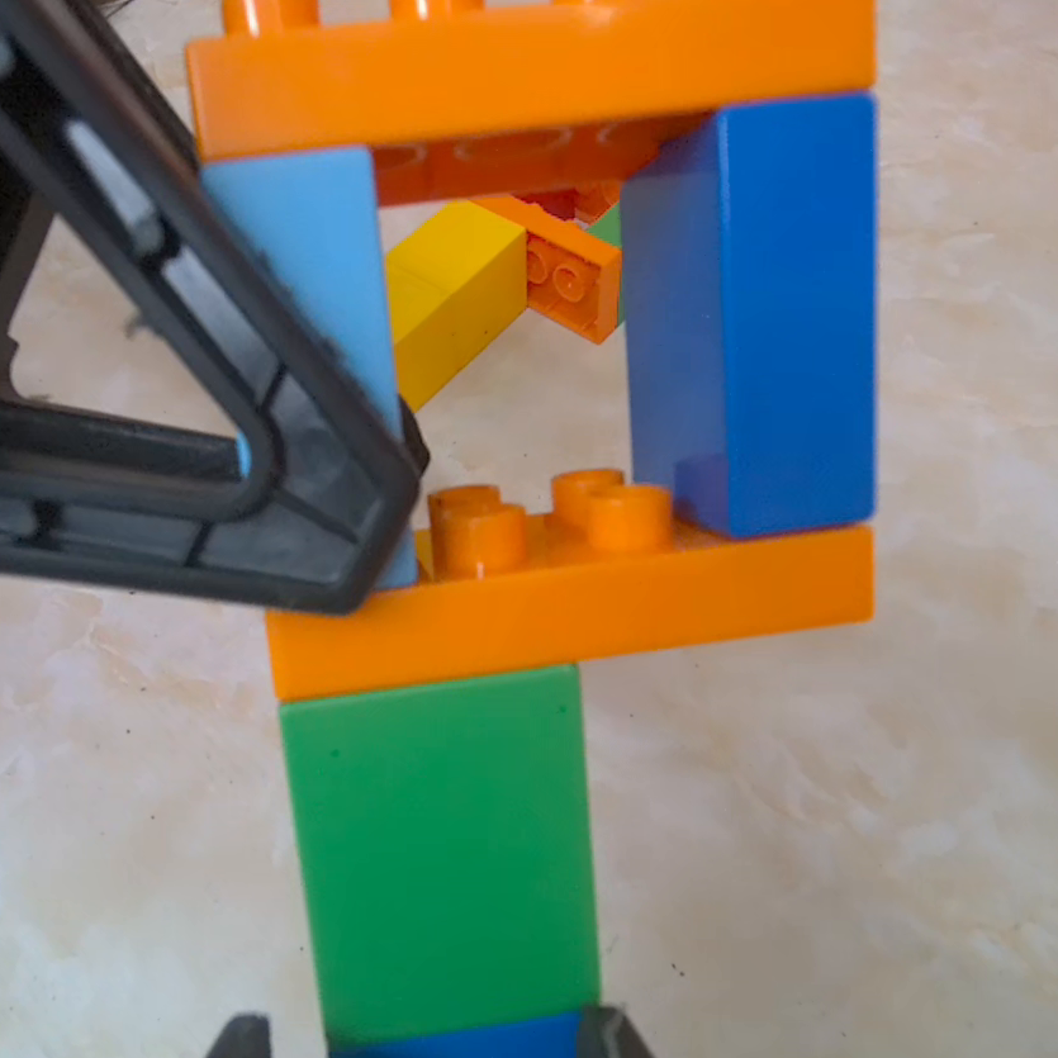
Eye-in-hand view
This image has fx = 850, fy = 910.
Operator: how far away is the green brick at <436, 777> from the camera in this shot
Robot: 82 mm.
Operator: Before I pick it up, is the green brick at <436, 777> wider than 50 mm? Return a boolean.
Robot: False
